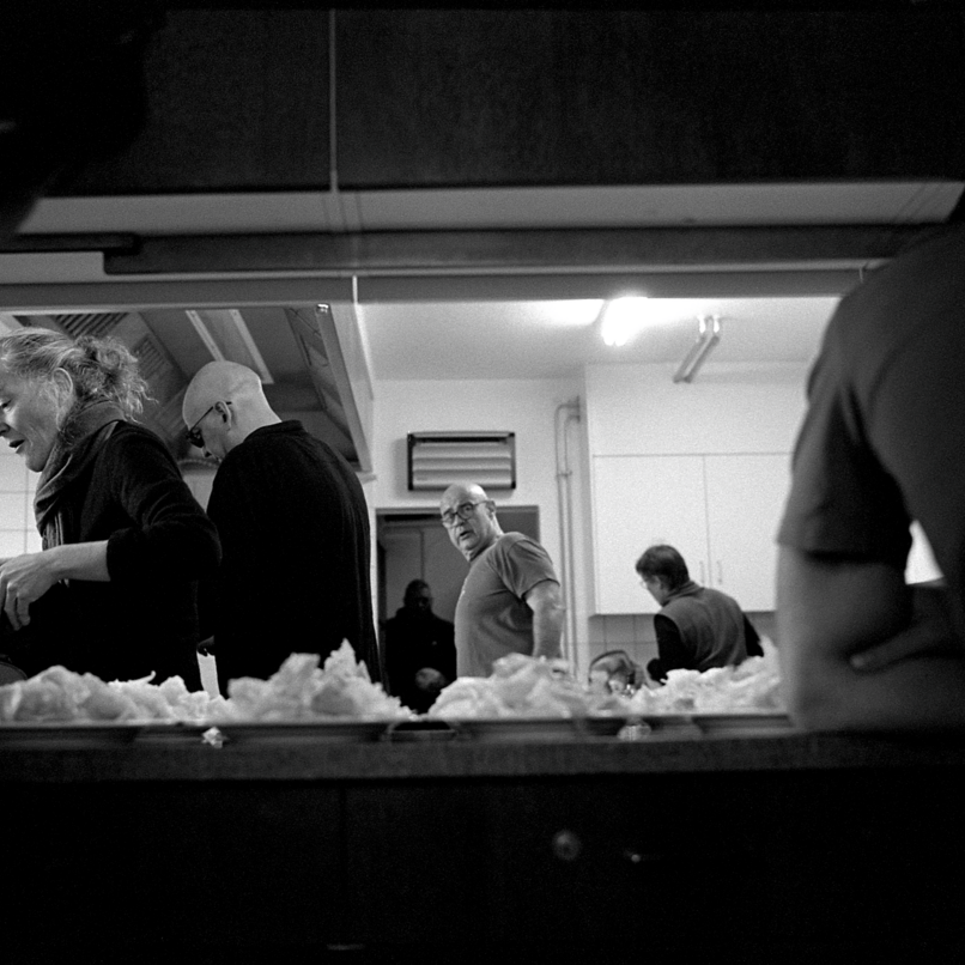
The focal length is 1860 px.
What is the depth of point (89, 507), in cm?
469.6
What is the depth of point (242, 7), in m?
4.003
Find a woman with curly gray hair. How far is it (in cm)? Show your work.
Location: (93, 511)
Edge pixels: (42, 331), (140, 675)
Apparent size = sqrt((140 - 42)^2 + (675 - 331)^2) = 358 px
Physical size ≈ 89.3 cm
Depth = focal length * physical size / apparent size = 1860 * 89.3 / 358 = 464.0 cm
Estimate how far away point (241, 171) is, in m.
3.947
